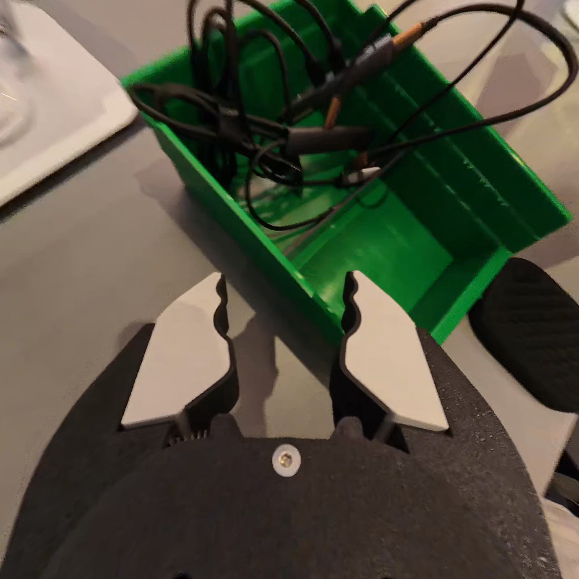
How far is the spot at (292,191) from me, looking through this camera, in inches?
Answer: 10.6 inches
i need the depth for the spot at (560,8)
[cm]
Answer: 48.9 centimetres
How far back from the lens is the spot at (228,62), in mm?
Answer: 167 millimetres
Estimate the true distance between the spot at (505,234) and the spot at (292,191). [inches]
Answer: 8.7 inches
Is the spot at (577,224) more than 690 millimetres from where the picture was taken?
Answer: no
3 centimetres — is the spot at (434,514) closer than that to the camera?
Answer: no
